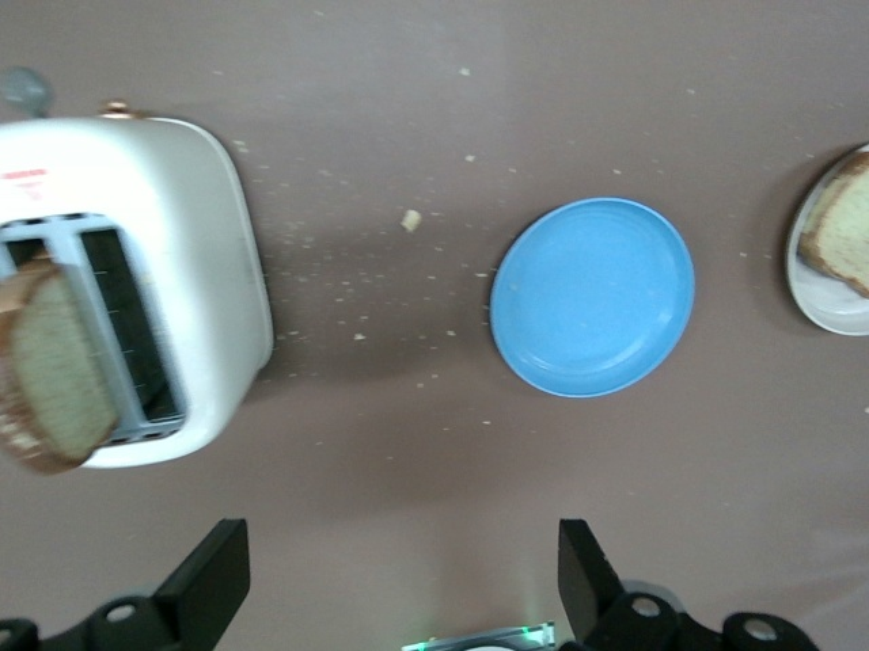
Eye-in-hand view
The gripper-frame vertical offset from the gripper line to the toaster at pixel (204, 271) comes out to 8.5 centimetres up.
In the photo, the toaster at pixel (204, 271) is found to the left of the gripper.
The z-distance from the camera to the toaster at pixel (204, 271) is 34.0 centimetres.
